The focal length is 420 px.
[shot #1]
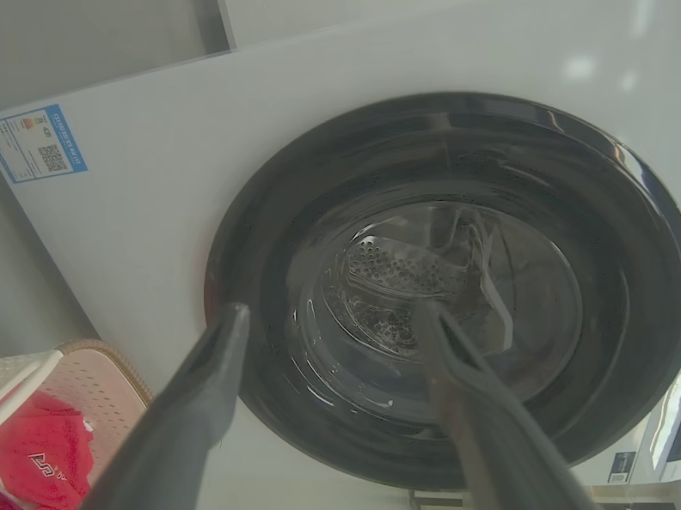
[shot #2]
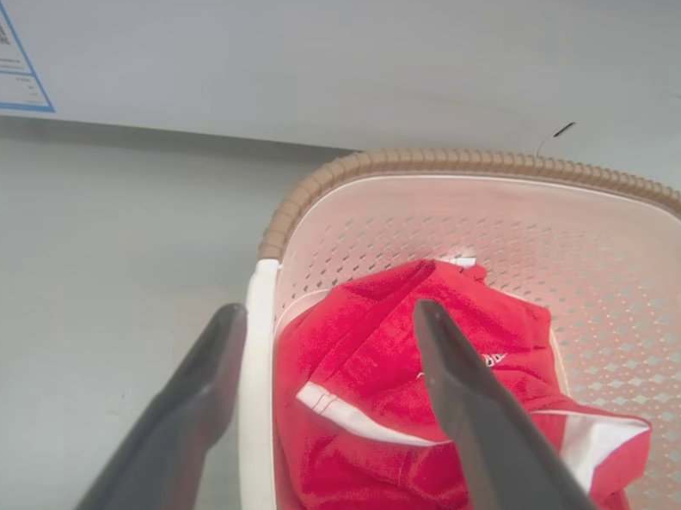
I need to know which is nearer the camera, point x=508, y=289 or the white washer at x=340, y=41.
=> The white washer at x=340, y=41.
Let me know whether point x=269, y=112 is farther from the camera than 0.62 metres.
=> No.
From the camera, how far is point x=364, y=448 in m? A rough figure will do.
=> ~0.23 metres.
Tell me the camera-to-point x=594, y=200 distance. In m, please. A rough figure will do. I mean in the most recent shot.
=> ~0.24 metres.
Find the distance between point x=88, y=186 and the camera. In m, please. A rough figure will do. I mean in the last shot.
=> ~0.29 metres.
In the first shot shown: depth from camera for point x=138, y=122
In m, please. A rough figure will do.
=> ~0.40 metres.
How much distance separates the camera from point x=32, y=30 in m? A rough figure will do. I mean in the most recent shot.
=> ~0.23 metres.
